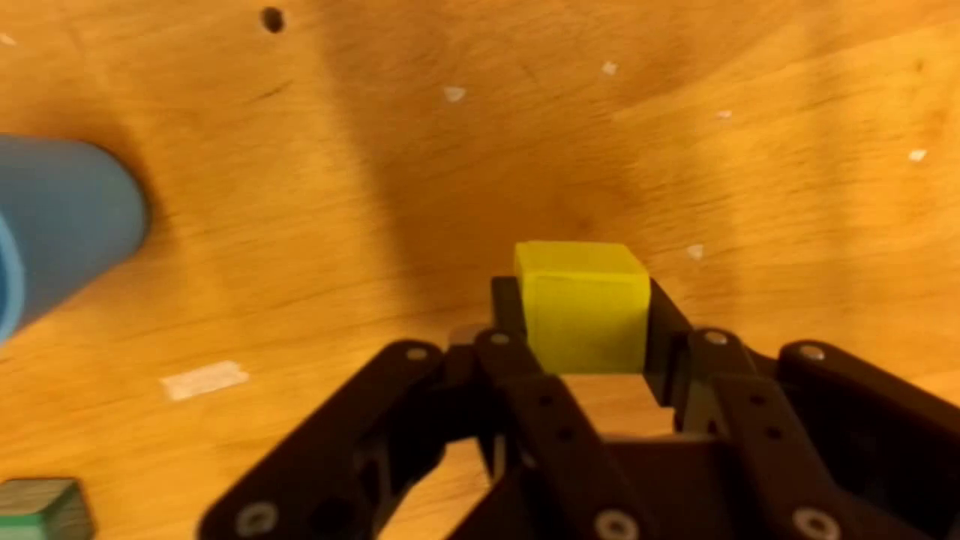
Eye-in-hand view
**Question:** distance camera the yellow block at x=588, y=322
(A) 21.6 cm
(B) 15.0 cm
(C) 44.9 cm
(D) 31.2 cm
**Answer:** (B) 15.0 cm

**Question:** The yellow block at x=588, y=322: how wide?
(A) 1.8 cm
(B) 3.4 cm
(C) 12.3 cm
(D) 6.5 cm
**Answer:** (B) 3.4 cm

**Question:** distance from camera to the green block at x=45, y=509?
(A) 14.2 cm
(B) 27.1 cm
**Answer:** (B) 27.1 cm

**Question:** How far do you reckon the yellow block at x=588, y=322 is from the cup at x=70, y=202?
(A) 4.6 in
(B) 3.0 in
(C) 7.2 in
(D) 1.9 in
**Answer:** (C) 7.2 in

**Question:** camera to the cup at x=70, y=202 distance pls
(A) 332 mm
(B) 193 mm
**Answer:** (B) 193 mm

